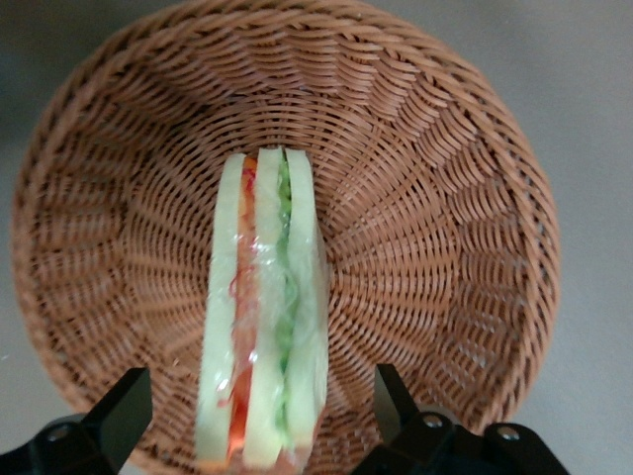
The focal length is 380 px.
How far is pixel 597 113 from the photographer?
0.221 meters

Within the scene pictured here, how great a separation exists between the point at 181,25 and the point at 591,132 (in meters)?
0.231

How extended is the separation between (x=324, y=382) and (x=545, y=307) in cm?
11.8

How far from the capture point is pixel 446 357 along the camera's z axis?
240 mm

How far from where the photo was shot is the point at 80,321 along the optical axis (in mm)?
237

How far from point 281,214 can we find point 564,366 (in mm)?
223

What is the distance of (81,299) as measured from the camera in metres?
0.237

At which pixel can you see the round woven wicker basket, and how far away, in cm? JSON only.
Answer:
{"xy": [445, 198], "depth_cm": 22.7}

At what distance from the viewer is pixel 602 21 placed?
0.691ft

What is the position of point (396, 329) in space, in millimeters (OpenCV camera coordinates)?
(49, 55, 243)

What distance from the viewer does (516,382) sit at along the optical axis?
0.204m

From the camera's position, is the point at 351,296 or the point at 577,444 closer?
the point at 351,296

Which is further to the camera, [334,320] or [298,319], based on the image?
[334,320]

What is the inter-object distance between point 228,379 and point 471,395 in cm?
14.6

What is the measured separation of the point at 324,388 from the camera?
16.3 cm

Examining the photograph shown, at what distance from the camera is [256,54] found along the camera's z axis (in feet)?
0.642

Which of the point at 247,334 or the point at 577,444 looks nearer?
the point at 247,334

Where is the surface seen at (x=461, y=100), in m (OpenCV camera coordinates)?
(0.065, -0.065, 0.175)
